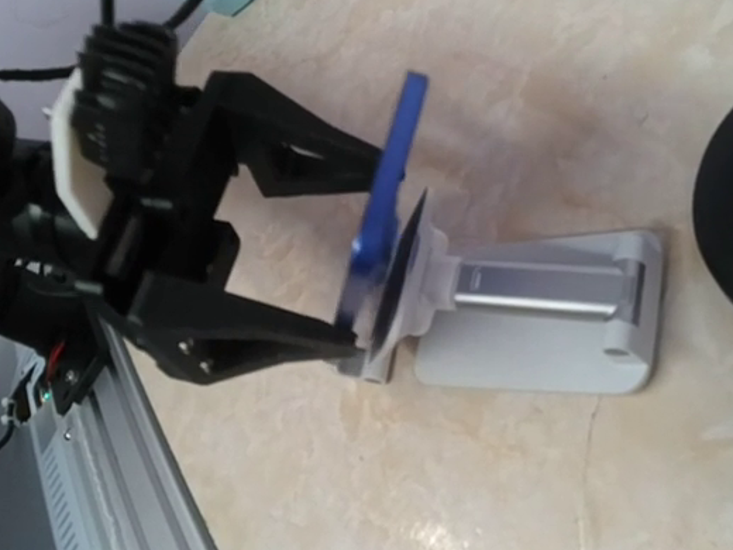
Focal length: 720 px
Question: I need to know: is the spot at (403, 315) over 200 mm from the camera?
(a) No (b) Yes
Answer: (b) Yes

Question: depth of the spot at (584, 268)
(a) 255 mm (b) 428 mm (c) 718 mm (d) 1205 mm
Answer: (a) 255 mm

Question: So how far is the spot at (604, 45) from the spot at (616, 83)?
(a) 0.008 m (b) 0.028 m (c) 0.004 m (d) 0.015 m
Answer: (b) 0.028 m

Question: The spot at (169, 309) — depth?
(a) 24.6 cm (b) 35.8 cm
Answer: (a) 24.6 cm

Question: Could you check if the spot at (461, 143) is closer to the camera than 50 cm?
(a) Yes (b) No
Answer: (a) Yes

